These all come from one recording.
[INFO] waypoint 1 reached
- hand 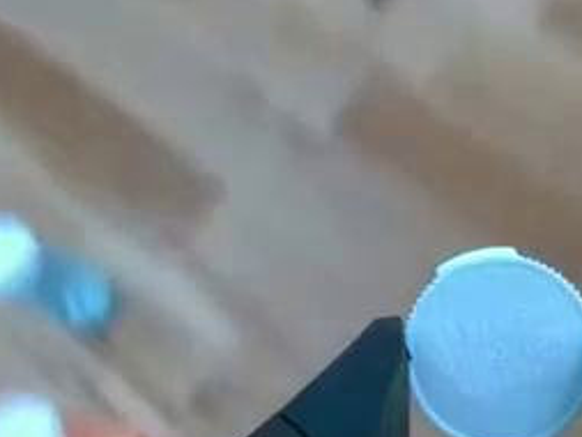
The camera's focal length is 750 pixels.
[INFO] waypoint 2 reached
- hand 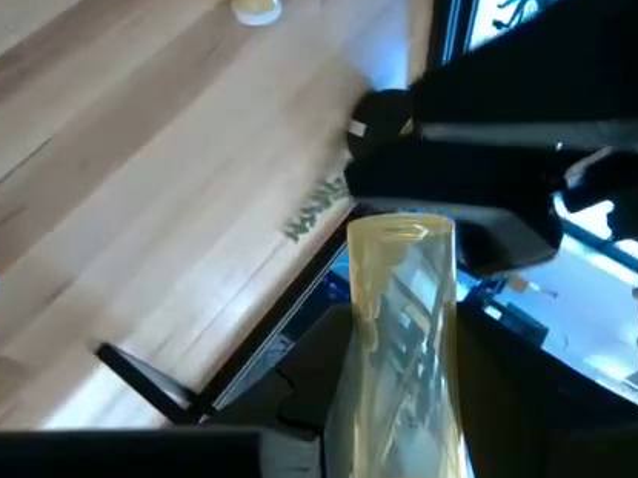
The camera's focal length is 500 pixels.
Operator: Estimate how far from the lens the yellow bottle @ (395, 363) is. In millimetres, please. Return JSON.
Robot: {"result_mm": 105}
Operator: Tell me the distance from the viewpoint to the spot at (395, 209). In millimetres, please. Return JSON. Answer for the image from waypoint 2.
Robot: {"result_mm": 133}
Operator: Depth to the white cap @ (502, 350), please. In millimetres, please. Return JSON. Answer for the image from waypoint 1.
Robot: {"result_mm": 91}
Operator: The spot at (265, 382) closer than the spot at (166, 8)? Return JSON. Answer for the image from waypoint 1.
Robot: {"result": true}
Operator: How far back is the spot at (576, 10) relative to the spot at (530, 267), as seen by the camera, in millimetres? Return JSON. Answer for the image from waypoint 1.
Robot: {"result_mm": 224}
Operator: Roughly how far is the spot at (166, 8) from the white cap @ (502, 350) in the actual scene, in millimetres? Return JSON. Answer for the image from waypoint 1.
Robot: {"result_mm": 333}
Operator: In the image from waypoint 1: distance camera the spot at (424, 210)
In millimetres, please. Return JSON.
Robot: {"result_mm": 304}
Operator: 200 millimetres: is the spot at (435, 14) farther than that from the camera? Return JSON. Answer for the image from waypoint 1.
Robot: {"result": true}
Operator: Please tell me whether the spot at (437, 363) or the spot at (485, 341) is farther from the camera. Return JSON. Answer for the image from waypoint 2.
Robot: {"result": "spot at (437, 363)"}
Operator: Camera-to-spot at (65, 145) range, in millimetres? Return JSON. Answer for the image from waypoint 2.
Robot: {"result_mm": 255}
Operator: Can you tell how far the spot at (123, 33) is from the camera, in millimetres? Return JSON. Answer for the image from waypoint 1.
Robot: {"result_mm": 392}
